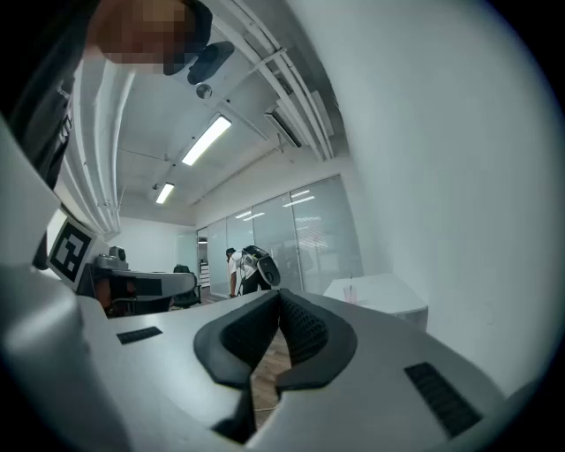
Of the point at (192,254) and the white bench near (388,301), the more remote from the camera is the point at (192,254).
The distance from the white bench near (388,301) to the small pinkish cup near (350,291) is twenty-four centimetres.
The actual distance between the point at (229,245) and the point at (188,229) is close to two hundred thirty-one centimetres.
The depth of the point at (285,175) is two hundred eighty-eight centimetres.
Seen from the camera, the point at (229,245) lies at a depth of three hundred sixty-three centimetres.
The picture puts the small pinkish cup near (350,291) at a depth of sixty-eight centimetres.
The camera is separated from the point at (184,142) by two hundred ten centimetres.
